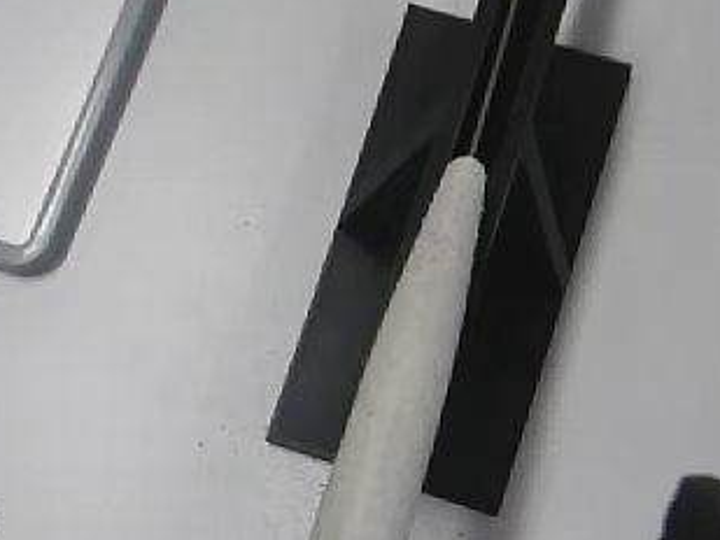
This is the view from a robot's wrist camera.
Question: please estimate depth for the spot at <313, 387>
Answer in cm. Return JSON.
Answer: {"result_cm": 36.8}

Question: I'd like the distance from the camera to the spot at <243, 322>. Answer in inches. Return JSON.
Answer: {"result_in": 14.9}

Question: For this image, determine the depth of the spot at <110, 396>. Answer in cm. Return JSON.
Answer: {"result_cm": 37.4}

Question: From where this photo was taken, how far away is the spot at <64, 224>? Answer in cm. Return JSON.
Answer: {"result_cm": 38.4}

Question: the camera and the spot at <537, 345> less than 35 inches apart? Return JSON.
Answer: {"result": true}

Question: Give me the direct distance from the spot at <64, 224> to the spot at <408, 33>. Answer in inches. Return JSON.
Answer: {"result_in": 5.2}

